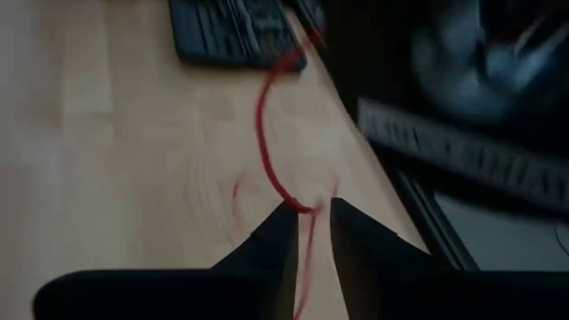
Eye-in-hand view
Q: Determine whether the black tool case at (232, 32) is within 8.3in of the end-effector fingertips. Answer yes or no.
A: No
